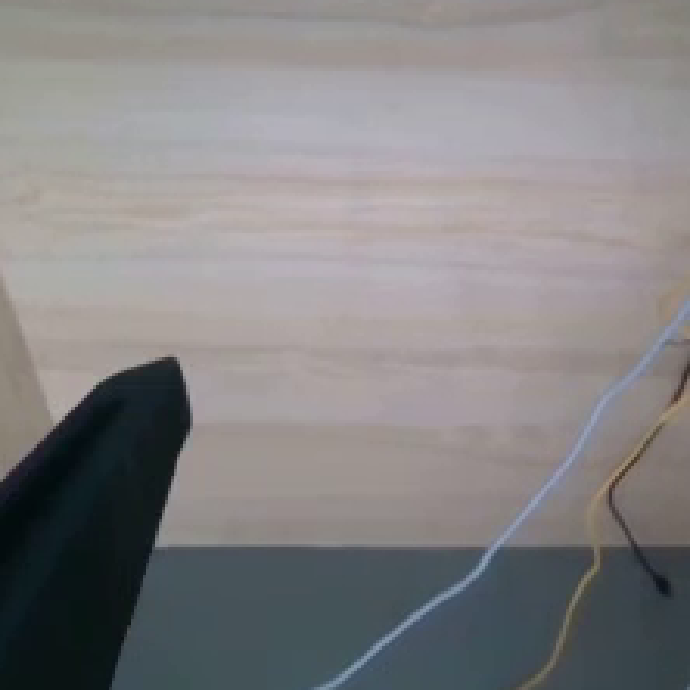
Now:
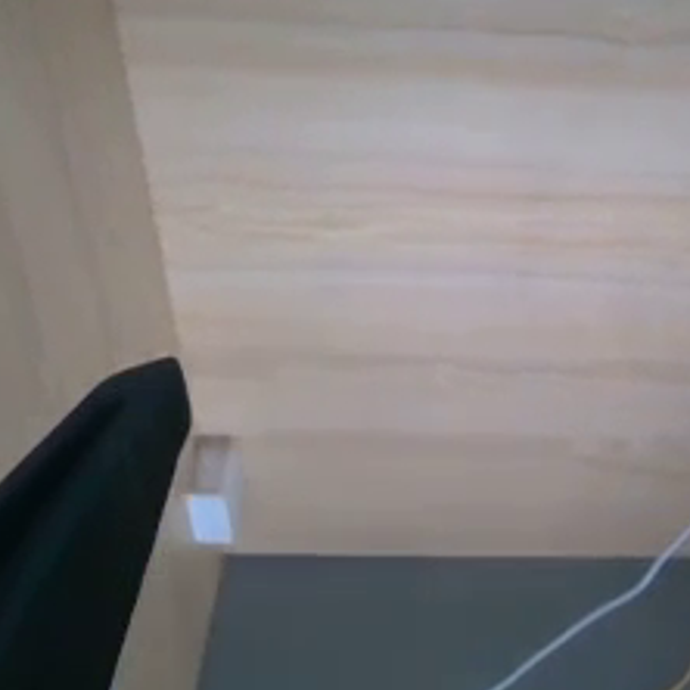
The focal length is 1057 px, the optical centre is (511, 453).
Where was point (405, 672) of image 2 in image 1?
[270, 660]
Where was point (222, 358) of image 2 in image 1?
[70, 350]
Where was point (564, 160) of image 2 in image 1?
[375, 144]
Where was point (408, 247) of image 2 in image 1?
[234, 233]
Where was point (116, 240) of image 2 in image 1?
out of view
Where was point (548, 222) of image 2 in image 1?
[370, 207]
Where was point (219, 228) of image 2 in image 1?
[42, 216]
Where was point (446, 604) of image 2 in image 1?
[317, 593]
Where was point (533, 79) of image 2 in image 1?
[331, 63]
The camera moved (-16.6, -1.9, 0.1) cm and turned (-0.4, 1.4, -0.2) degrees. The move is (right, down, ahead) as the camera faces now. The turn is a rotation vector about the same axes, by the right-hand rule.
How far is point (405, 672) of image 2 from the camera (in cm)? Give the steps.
In image 1: (270, 660)
Lens distortion: small
Corrected for the turn = (270, 660) rotated by (0.4, -1.4, 0.2) degrees = (242, 653)
Shift in x = 242 - 405 = -163 px
Pixels from centre = 242 - 511 = -269 px
Depth = (focal length × move right - pixels from centre × move ahead) / shift = (1057 × (-16.6) - (-269) × 0.1) / (-163) = (-17546.2 - (-26.9)) / (-163) = -17519.3 / (-163) = 107.5 cm
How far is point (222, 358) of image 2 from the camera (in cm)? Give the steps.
In image 1: (70, 350)
Lens distortion: small
Corrected for the turn = (70, 350) rotated by (0.4, -1.4, 0.2) degrees = (39, 340)
Shift in x = 39 - 222 = -183 px
Pixels from centre = 39 - 511 = -472 px
Depth = (focal length × move right - pixels from centre × move ahead) / shift = (1057 × (-16.6) - (-472) × 0.1) / (-183) = (-17546.2 - (-47.2)) / (-183) = -17499 / (-183) = 95.6 cm
